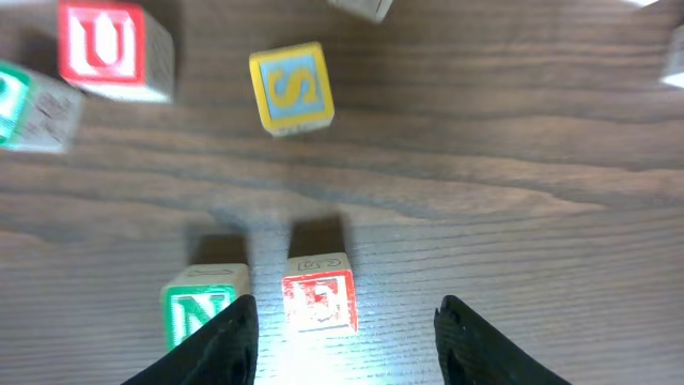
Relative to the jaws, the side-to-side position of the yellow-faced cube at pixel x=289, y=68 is 2.2 centimeters left.
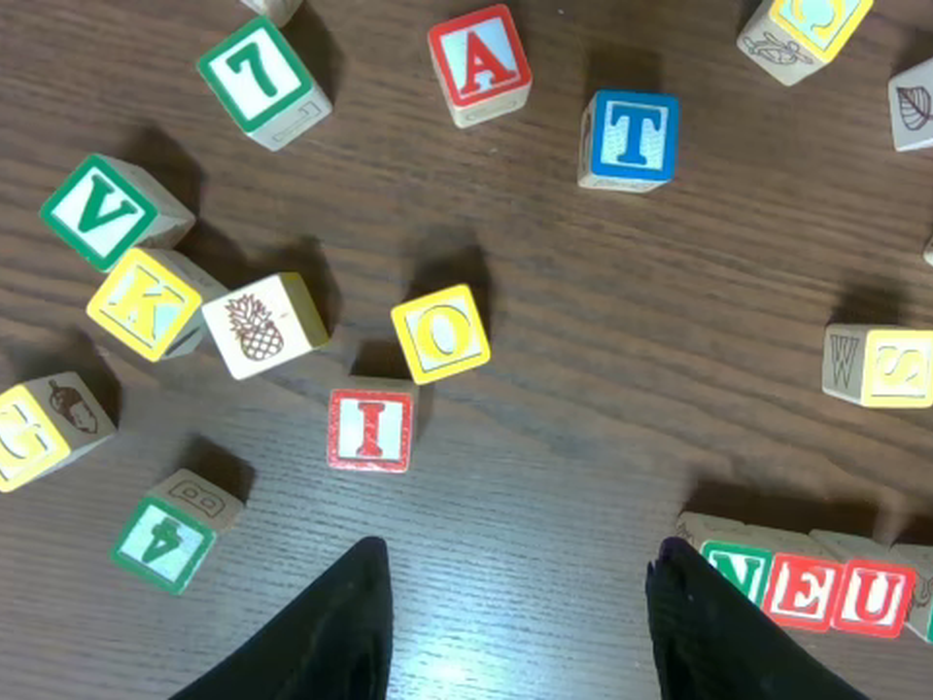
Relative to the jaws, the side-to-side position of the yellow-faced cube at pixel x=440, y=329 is 2.7 centimeters left.
